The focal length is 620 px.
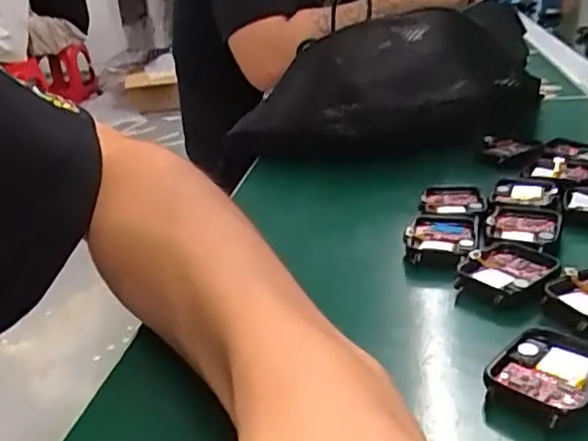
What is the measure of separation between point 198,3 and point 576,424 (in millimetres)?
851

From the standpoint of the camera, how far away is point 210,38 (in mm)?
905

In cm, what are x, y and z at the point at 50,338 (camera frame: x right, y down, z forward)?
(-65.1, 31.4, 164.4)

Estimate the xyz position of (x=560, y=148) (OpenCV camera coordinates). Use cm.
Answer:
(18.7, -5.1, 43.2)

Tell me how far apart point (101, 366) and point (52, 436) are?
22.4cm

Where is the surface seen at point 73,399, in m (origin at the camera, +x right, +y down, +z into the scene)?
(-0.526, 0.429, 1.472)

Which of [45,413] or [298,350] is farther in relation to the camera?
[45,413]

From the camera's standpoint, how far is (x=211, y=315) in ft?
0.685

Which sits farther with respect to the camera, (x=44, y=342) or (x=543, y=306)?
(x=44, y=342)

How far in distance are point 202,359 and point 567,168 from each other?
0.301m

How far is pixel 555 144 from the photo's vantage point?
44.2cm

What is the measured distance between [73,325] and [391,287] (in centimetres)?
154.6

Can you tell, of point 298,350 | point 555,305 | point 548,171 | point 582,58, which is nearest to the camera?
point 298,350

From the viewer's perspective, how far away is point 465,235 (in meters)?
0.337

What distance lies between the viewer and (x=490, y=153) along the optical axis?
1.499 ft

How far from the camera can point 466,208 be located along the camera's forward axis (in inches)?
14.30

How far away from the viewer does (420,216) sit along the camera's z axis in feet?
1.195

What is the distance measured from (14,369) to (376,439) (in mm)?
1584

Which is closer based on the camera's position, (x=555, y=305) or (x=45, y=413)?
(x=555, y=305)

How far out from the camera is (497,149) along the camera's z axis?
463 millimetres

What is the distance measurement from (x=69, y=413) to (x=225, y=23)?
1012mm

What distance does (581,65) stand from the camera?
98.1cm

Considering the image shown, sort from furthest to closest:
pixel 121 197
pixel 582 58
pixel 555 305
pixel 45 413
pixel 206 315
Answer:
pixel 45 413
pixel 582 58
pixel 121 197
pixel 555 305
pixel 206 315
